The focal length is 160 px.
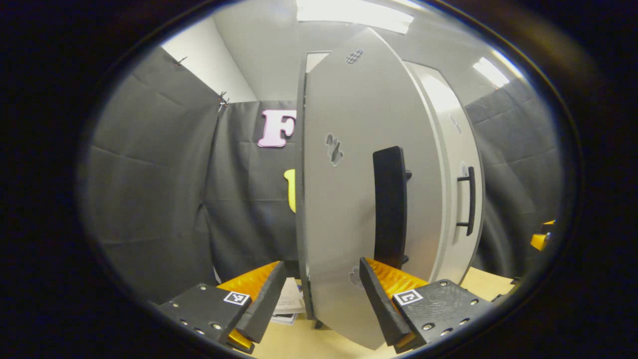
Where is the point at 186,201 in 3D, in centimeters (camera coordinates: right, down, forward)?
(-70.6, 11.8, 62.8)

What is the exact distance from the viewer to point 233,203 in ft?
2.743

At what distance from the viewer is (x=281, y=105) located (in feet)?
3.618

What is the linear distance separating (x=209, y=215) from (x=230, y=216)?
0.141 m

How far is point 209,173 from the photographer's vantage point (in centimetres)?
82.7

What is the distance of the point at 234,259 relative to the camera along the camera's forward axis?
0.761 metres

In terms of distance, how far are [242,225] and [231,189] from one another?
24.7 centimetres

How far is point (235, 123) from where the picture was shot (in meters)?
0.955

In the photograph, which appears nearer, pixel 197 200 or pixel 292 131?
pixel 197 200

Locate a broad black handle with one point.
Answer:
(390, 204)

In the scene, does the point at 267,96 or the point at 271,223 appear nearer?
the point at 271,223

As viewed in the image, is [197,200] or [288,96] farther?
[288,96]

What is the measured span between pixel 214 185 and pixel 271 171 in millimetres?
382

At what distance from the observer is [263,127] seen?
1.012m

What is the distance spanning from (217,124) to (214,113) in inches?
4.07

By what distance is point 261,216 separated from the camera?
2.839 ft

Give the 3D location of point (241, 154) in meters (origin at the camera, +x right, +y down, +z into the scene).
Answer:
(-0.494, -0.198, 0.921)

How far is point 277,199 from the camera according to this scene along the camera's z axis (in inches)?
35.88
